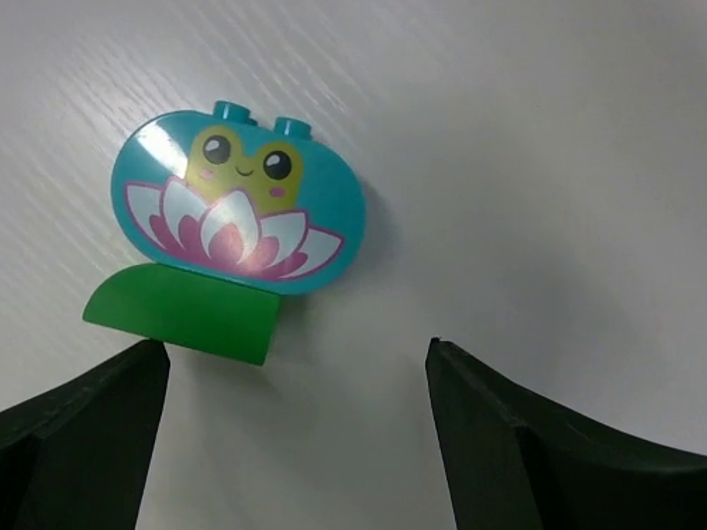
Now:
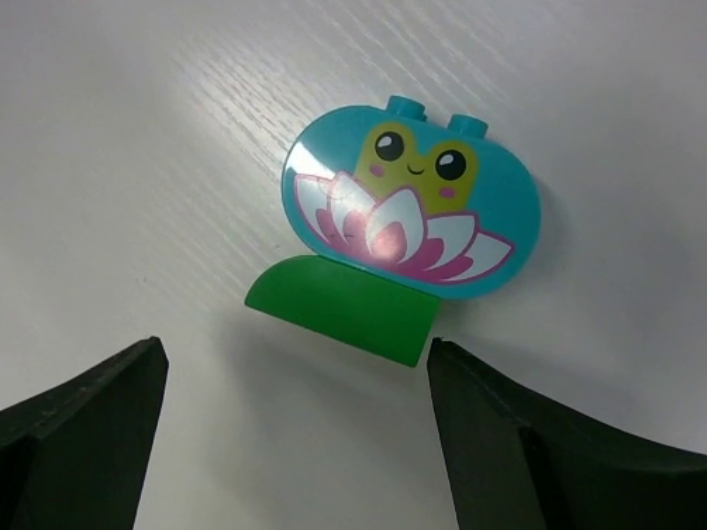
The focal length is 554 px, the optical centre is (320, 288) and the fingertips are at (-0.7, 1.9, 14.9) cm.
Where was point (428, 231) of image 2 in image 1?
[263, 231]
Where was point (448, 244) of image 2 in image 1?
[283, 241]
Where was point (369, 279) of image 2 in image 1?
[209, 282]
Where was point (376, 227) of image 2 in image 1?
[211, 230]
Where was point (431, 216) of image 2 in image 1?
[264, 215]
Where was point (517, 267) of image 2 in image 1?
[349, 259]
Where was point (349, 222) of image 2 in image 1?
[184, 226]
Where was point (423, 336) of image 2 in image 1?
[267, 334]
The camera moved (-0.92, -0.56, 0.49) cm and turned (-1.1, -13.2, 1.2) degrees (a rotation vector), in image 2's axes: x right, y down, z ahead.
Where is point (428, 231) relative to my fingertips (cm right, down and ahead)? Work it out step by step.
Match in image 1: (263, 231)
Lens distortion: small
With the camera's turn undone = (263, 231) rotated by (1.1, 13.2, -1.2) degrees = (390, 220)
Disparity in x = 390 - 428 = -38 px
Pixels from centre = 390 - 320 = 70 px
Depth = (focal length * move right - pixels from centre * move ahead) / disparity = (554 * (-0.92) - 70 * 0.49) / (-38) = (-509.68 - 34.3) / (-38) = -543.98 / (-38) = 14.3 cm
Right of the camera = (x - centre x) * depth / focal length = (428 - 320) * 14.3 / 554 = 2.8 cm
Down from the camera = (y - centre y) * depth / focal length = (231 - 288) * 14.3 / 554 = -1.5 cm
From the fingertips = (right, down, depth) - fingertips = (2.8, -1.5, 14.3) - (-0.7, 1.9, 14.9) = (3.5, -3.4, -0.6) cm
Would the fingertips close on that exact spot? no
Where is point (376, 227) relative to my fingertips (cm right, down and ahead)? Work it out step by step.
Match in image 1: (211, 230)
Lens distortion: small
With the camera's turn undone = (211, 230) rotated by (1.1, 13.2, -1.2) degrees = (339, 221)
Disparity in x = 339 - 376 = -37 px
Pixels from centre = 339 - 320 = 19 px
Depth = (focal length * move right - pixels from centre * move ahead) / disparity = (554 * (-0.92) - 19 * 0.49) / (-37) = (-509.68 - 9.31) / (-37) = -518.99 / (-37) = 14.0 cm
Right of the camera = (x - centre x) * depth / focal length = (376 - 320) * 14.0 / 554 = 1.4 cm
Down from the camera = (y - centre y) * depth / focal length = (227 - 288) * 14.0 / 554 = -1.5 cm
From the fingertips = (right, down, depth) - fingertips = (1.4, -1.5, 14.0) - (-0.7, 1.9, 14.9) = (2.1, -3.4, -0.9) cm
Would the fingertips close on that exact spot? no
